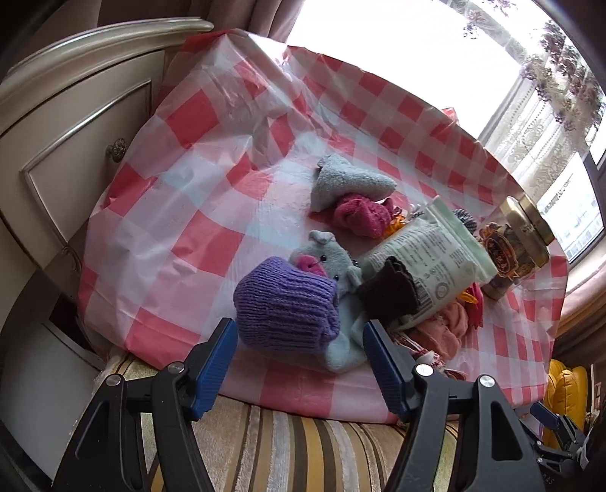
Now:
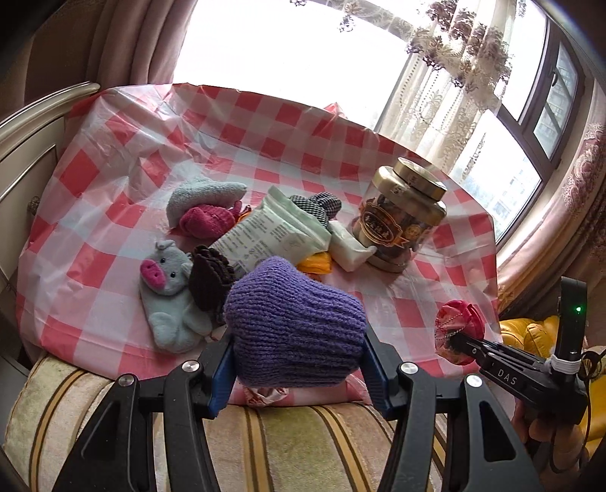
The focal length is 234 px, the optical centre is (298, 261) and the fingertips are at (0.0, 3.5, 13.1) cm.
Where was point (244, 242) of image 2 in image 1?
[423, 258]
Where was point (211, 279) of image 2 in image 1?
[409, 300]
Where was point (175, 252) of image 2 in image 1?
[338, 249]
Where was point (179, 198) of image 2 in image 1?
[331, 181]
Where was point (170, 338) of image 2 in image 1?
[344, 360]
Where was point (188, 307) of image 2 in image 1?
[358, 321]
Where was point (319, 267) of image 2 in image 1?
[469, 295]
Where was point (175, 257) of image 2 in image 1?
[338, 256]
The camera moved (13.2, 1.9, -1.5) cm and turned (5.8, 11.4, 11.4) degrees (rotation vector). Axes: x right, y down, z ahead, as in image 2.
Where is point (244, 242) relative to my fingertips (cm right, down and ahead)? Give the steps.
Match in image 1: (423, 258)
Lens distortion: too large to triangulate
Estimated depth ~ 23.3 cm
Right of the camera ~ -5.5 cm
Down from the camera ~ -2.0 cm
From the fingertips = (right, down, depth) - fingertips = (-5.5, -2.0, 23.3) - (0.0, 3.5, 13.1) = (-5.5, -5.5, 10.2) cm
Is that point where the fingertips would close? no
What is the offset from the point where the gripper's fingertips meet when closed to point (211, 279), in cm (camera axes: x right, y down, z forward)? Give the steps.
Match in image 1: (409, 300)
Lens distortion: too large to triangulate
Estimated depth ~ 19.1 cm
Right of the camera ~ -7.5 cm
Down from the camera ~ 1.6 cm
From the fingertips = (right, down, depth) - fingertips = (-7.5, 1.6, 19.1) - (0.0, 3.5, 13.1) = (-7.5, -1.9, 6.0) cm
Is that point where the fingertips would close? no
